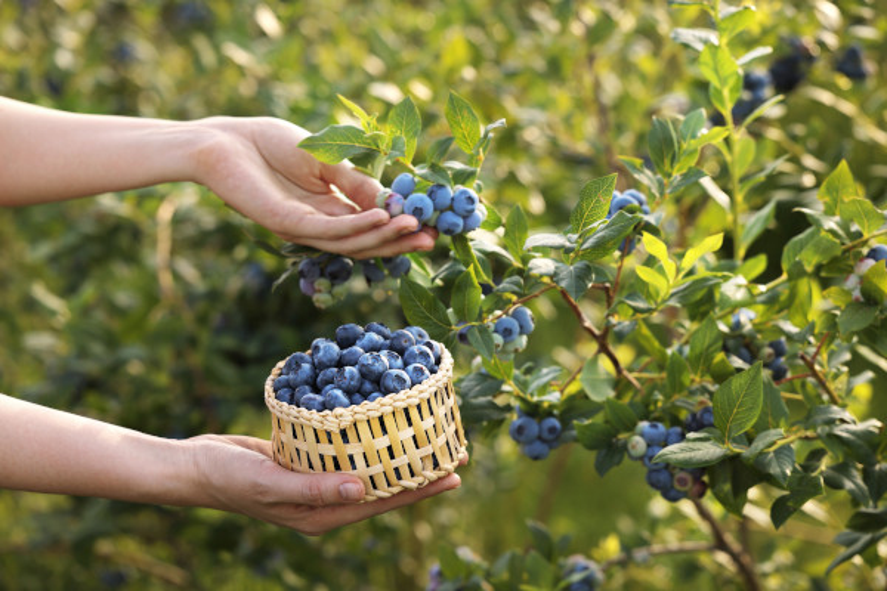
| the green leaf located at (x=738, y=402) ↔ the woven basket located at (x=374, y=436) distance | 23 centimetres. |
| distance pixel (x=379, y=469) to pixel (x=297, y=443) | 5 centimetres. |
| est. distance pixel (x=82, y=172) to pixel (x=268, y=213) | 20 centimetres. |
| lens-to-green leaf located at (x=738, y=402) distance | 83 centimetres. |
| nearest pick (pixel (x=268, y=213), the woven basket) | The woven basket. |
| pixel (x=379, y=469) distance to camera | 82 centimetres. |
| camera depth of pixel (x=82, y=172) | 106 centimetres. |
